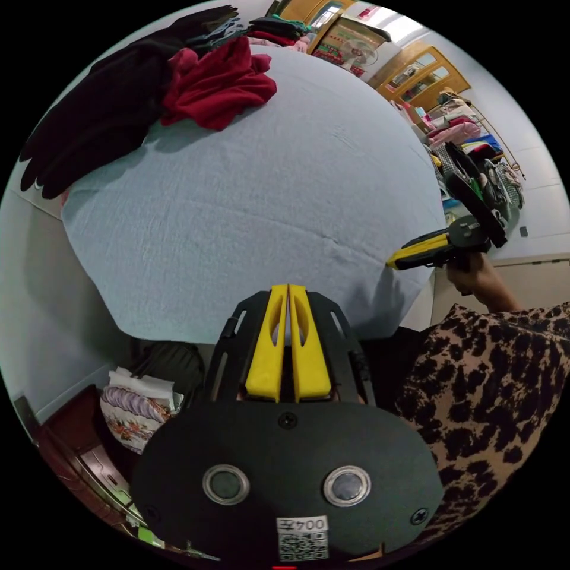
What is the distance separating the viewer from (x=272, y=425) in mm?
45
